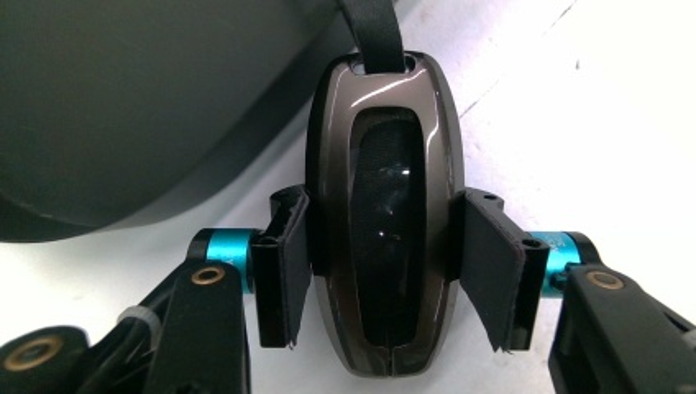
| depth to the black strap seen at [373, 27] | 0.076 m |
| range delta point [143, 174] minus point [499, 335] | 0.053 m |
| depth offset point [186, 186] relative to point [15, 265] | -0.033 m |
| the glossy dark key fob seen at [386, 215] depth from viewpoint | 0.082 m |
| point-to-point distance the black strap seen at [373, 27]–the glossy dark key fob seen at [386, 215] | 0.041 m |
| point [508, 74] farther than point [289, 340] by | 0.036 m |
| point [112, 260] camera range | 0.125 m |
